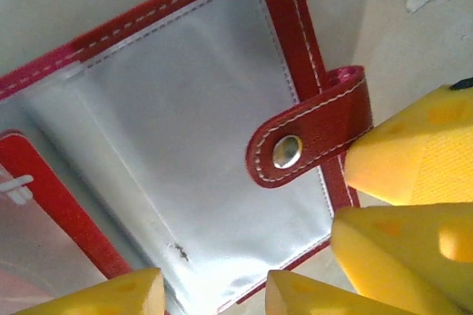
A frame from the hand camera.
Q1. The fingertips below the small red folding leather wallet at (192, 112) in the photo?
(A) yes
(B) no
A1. (A)

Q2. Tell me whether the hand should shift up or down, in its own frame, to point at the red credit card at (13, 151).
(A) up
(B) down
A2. (A)

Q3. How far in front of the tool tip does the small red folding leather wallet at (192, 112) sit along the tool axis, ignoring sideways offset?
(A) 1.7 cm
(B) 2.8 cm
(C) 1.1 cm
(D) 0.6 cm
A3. (B)

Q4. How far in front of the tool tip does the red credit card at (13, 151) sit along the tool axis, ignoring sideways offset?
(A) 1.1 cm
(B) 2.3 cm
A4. (A)

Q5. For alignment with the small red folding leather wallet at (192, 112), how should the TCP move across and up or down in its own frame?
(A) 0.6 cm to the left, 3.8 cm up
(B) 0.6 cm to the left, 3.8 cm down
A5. (A)

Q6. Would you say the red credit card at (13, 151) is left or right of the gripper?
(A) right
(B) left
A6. (B)

